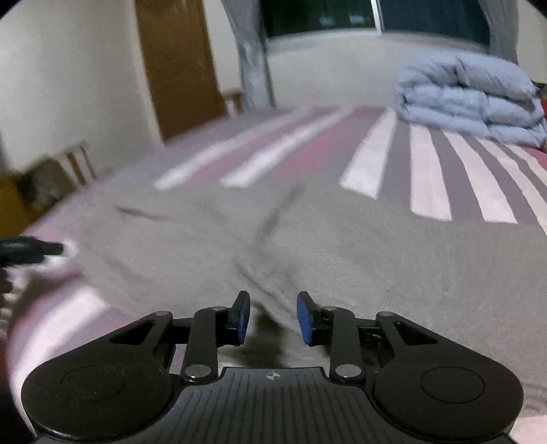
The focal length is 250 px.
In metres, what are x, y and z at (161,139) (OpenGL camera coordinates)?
(-1.111, 0.960, -2.219)

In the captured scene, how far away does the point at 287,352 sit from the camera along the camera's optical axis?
132mm

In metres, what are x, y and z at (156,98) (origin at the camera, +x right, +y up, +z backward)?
(-1.118, 1.303, -1.969)

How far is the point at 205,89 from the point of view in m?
1.738

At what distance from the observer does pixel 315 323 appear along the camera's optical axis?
95mm

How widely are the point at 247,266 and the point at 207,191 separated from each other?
170mm

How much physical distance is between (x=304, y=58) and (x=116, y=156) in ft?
5.778

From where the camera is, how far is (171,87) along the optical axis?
1.835 meters

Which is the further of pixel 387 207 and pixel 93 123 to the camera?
pixel 93 123

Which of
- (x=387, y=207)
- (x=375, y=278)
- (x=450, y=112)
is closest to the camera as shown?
(x=375, y=278)

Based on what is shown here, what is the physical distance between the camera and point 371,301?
16.5cm

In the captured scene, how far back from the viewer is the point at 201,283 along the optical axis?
0.662 feet

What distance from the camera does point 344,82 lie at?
138.0 cm

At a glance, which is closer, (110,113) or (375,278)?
(375,278)

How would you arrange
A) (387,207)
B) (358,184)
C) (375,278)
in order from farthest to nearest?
1. (358,184)
2. (387,207)
3. (375,278)

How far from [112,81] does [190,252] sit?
7.904ft

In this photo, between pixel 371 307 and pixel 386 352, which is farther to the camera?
pixel 371 307

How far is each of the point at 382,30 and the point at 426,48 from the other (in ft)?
0.978

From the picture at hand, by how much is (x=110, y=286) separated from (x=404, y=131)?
2.134 ft

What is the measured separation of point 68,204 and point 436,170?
84.3cm

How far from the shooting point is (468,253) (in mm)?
179

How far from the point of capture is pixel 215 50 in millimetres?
1535

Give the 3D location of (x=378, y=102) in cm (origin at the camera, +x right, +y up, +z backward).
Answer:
(66.2, 84.8, -135.5)
